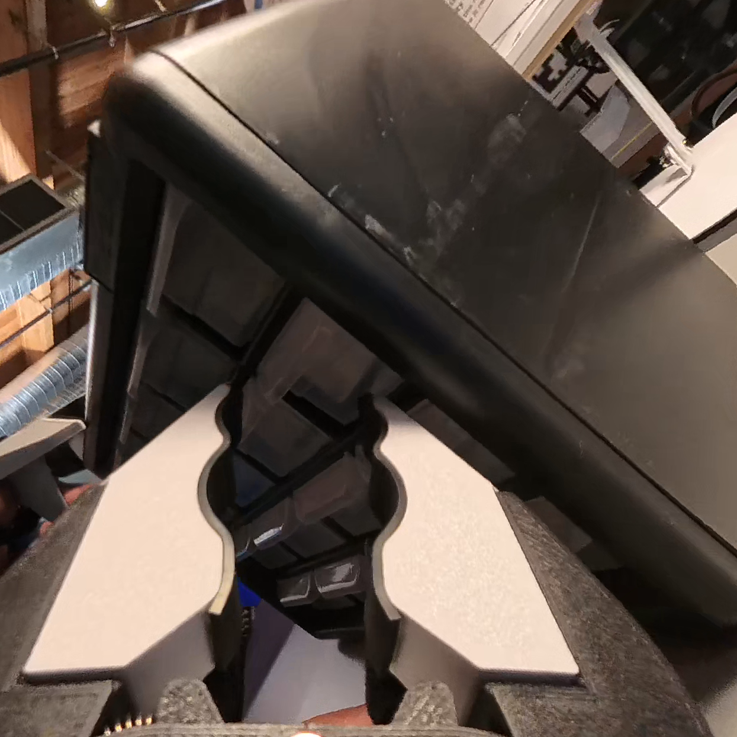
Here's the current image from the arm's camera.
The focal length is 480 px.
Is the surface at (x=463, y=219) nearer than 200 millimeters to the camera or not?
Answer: yes
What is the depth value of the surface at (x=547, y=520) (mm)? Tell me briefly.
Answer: Estimated at 143 millimeters.
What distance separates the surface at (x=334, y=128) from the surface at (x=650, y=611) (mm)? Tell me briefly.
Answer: Estimated: 164 millimeters.
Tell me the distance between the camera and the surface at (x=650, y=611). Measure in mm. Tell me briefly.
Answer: The depth is 146 millimeters.
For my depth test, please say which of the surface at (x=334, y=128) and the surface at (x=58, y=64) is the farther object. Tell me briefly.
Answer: The surface at (x=58, y=64) is the farther one.
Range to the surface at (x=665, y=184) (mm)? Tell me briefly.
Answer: It's about 430 millimeters away.
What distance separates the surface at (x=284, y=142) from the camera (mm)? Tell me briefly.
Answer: Roughly 120 millimeters from the viewpoint.
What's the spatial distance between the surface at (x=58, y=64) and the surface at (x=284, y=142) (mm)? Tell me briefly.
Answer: Straight line: 4166 millimeters.
